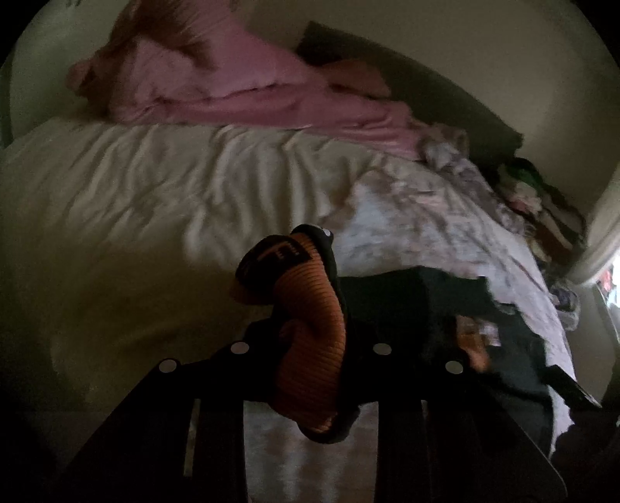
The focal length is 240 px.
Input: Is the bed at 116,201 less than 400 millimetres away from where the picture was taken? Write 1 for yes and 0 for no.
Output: 1
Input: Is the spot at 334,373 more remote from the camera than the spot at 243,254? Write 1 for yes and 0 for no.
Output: 0
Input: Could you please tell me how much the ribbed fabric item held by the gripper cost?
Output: I'm sorry, but I can't tell its price from the photo.
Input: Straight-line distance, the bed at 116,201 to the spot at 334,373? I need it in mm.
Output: about 332 millimetres
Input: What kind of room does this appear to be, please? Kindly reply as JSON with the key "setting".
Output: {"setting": "bedroom"}
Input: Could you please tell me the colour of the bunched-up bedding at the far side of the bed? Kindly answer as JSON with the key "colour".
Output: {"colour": "pink"}
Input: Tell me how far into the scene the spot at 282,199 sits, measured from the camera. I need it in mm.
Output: about 351 millimetres
